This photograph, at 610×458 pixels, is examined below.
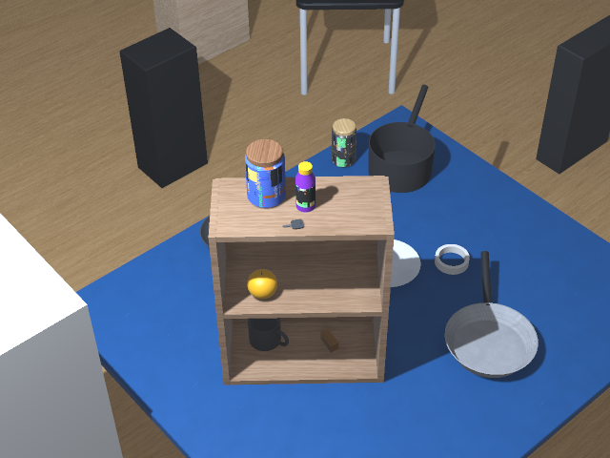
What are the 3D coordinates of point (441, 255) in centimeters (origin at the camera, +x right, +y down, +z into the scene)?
(39.0, 7.5, 300.8)

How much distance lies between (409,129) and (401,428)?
1046mm

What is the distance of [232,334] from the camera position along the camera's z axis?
2788 millimetres

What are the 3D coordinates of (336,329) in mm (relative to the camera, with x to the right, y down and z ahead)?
(85, 266, 2796)

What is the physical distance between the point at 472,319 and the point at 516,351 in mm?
147

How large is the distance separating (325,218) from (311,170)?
12.3 centimetres

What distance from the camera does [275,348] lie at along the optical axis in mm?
2753

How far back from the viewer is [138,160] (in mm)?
4207

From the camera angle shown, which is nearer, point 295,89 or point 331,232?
point 331,232

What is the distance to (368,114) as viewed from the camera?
4483 millimetres

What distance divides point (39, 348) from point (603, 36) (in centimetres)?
257.5

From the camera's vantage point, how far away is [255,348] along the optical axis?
275.0 cm

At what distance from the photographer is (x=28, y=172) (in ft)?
13.905

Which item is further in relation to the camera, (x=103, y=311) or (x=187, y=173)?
(x=187, y=173)

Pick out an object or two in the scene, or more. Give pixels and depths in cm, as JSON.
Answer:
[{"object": "mug", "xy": [266, 334], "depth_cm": 270.0}]

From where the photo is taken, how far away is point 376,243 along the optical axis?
8.553 feet

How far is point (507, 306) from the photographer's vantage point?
110.61 inches
